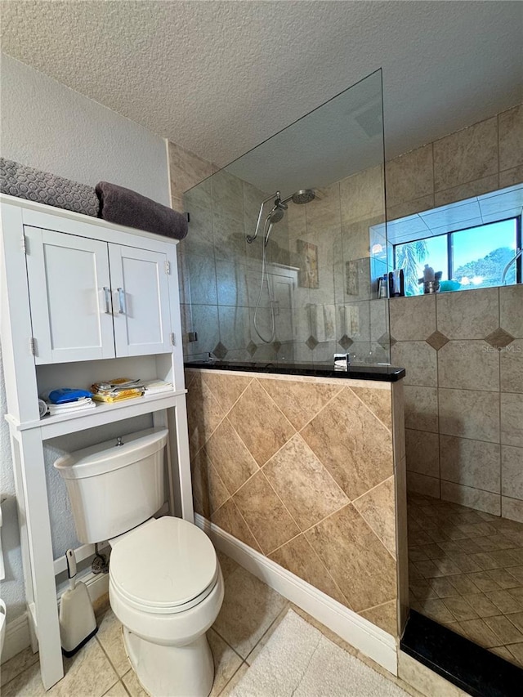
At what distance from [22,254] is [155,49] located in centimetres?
99

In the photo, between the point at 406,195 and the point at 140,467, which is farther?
the point at 406,195

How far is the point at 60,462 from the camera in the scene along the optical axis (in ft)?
3.63

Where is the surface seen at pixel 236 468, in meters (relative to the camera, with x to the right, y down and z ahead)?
(-0.13, 0.61, 1.41)

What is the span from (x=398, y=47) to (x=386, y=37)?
3.3 inches

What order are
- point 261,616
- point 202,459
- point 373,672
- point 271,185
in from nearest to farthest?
point 373,672, point 261,616, point 202,459, point 271,185

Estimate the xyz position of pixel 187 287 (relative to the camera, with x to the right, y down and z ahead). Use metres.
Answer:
(-0.47, -0.39, 1.78)

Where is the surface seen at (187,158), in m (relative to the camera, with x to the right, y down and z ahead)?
(-0.47, -1.20, 1.76)

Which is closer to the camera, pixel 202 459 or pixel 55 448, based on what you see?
pixel 55 448

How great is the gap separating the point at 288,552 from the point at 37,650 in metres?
1.05

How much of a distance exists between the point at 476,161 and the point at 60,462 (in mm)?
2648

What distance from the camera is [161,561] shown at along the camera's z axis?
38.9 inches

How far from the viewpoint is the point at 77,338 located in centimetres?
107

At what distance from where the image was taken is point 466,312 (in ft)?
5.54

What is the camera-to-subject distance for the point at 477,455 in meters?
1.70

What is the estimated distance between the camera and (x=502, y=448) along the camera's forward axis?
1615 millimetres

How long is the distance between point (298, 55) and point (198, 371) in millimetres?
1513

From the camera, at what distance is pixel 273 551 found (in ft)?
4.26

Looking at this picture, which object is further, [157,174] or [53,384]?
[157,174]

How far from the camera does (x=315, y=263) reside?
1847 millimetres

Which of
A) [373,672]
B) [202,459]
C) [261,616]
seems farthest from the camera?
[202,459]

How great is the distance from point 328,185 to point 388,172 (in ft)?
1.91

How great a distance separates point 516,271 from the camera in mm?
1590
